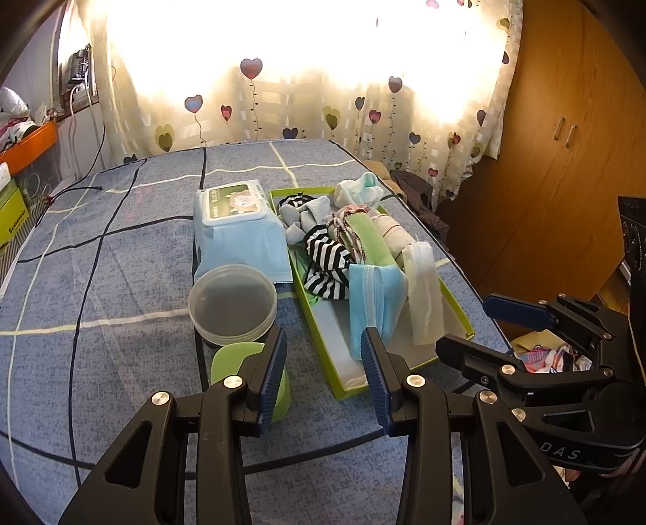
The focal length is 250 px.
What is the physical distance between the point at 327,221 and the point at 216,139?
1.573 feet

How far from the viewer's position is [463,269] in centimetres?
101.2

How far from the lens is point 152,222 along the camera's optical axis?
303 mm

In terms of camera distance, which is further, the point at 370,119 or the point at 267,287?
the point at 370,119

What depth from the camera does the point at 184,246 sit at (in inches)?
11.02

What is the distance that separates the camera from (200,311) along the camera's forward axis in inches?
6.53

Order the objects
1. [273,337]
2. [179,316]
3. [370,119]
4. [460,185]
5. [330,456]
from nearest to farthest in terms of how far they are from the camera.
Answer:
[273,337], [330,456], [179,316], [370,119], [460,185]

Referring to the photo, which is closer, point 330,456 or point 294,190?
point 330,456

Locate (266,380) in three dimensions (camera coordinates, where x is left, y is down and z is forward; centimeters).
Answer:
(2.0, 3.9, 8.1)

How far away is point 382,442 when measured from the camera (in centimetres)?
16.4

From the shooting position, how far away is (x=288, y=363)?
8.12 inches

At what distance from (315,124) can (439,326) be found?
0.664 metres

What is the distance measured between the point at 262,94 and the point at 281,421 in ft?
2.324

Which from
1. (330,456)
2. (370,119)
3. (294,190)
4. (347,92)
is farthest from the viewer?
(370,119)

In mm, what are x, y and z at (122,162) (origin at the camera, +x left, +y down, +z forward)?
(501, -272, 429)

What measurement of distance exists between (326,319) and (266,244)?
9.0cm

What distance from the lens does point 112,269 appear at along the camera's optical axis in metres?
0.237

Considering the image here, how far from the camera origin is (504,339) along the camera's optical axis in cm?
24.4

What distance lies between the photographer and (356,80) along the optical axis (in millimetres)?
541

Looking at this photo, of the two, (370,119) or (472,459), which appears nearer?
(472,459)

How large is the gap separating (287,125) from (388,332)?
62.7cm

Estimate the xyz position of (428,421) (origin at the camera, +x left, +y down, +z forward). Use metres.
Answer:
(-0.031, 0.043, 0.057)

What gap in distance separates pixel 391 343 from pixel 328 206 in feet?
0.554
